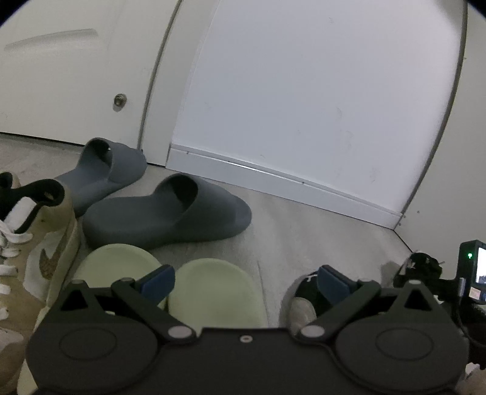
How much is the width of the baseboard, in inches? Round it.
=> Just about 2 in.
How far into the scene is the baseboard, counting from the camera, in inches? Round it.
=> Roughly 19 in.
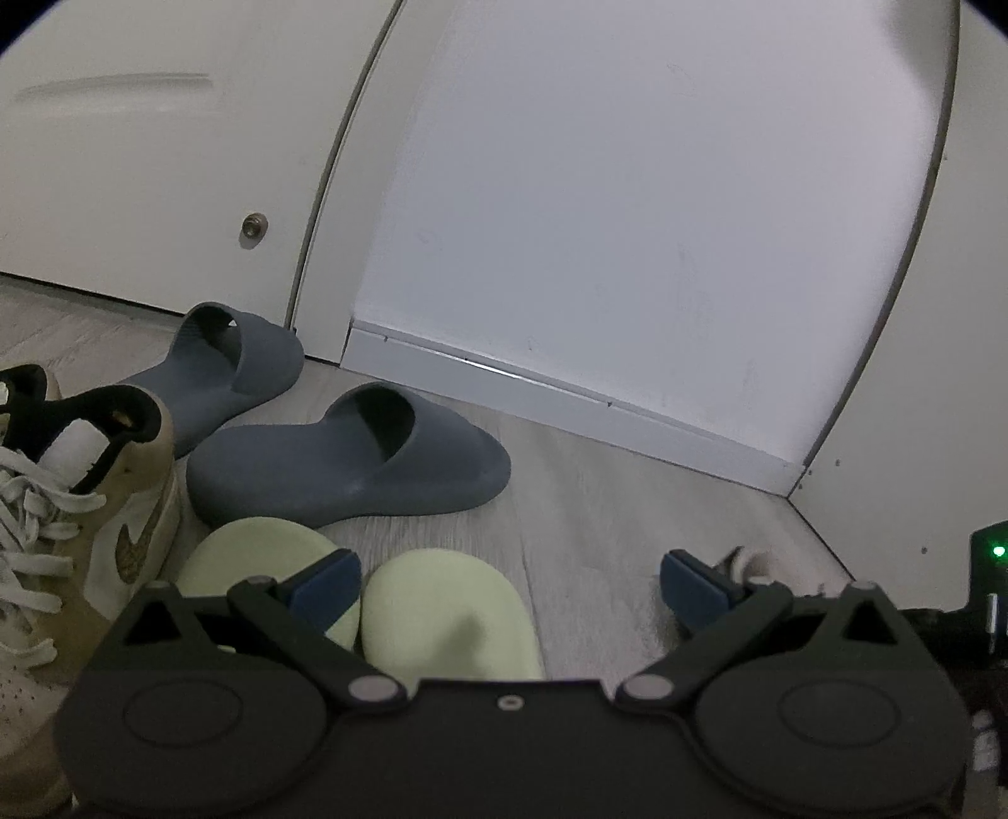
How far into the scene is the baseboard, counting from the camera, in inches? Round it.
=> Roughly 20 in.
